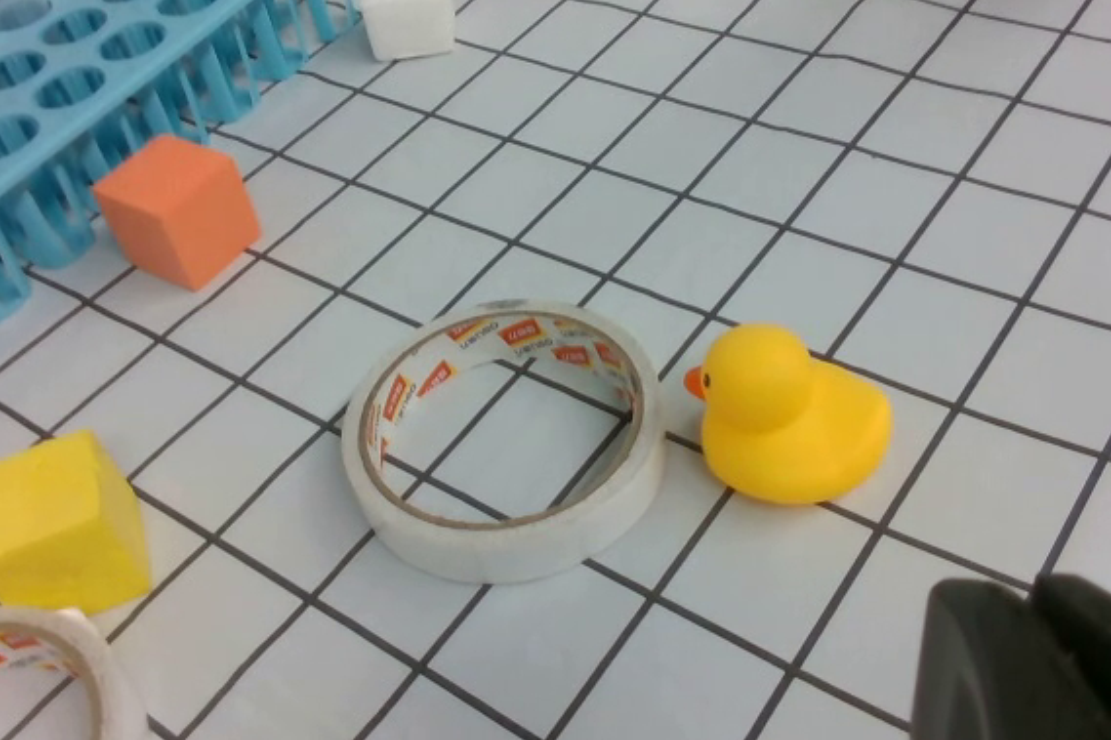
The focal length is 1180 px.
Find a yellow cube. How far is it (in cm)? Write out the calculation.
Position in the image: (57, 541)
Opposite edges: (27, 452), (79, 607)
Size in the image = √((79 − 27)² + (607 − 452)²) = 163 px
True size ≈ 4.4 cm
Depth = focal length × true size / size in the image = 1180 × 4.4 / 163 = 31.9 cm
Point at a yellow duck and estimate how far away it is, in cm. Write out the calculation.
Position in the image: (795, 428)
Opposite edges: (695, 368), (865, 476)
Size in the image = √((865 − 695)² + (476 − 368)²) = 201 px
True size ≈ 5.2 cm
Depth = focal length × true size / size in the image = 1180 × 5.2 / 201 = 30.5 cm
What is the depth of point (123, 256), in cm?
44.3
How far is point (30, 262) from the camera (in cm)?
44.6
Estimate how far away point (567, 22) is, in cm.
52.3
